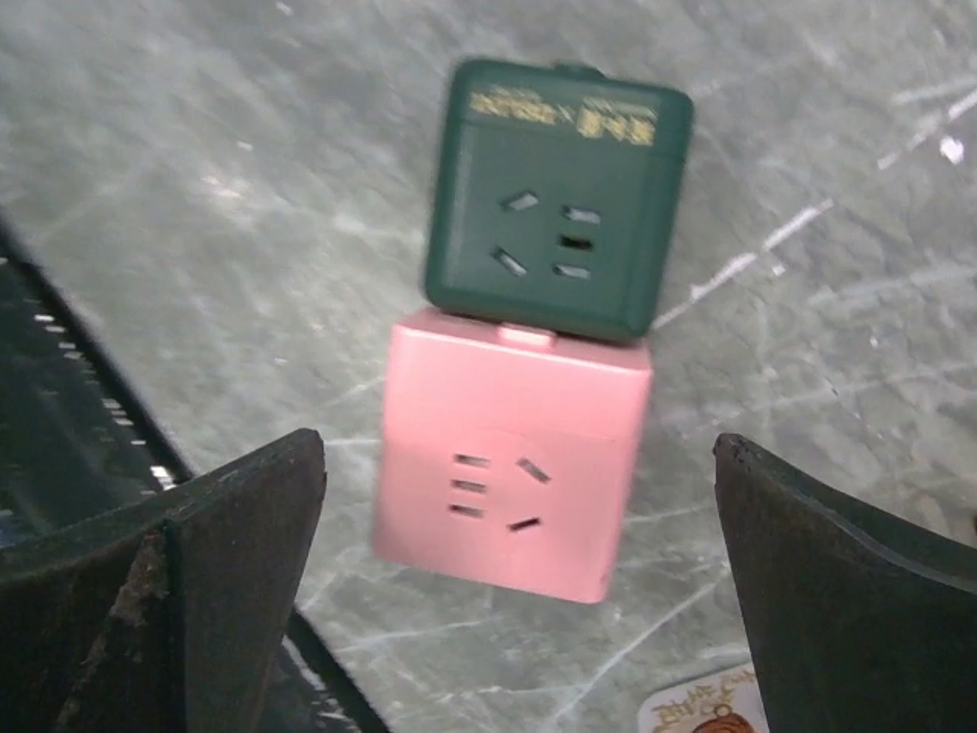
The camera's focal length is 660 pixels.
If you rotated this photo by 180 degrees, would the pink cube socket be the higher of the two, compared with the dark green cube adapter?
1. no
2. yes
2. yes

If the photo is trimmed a little at a time from the bottom, which of the pink cube socket or the dark green cube adapter gets cut off first?
1. the dark green cube adapter
2. the pink cube socket
2. the pink cube socket

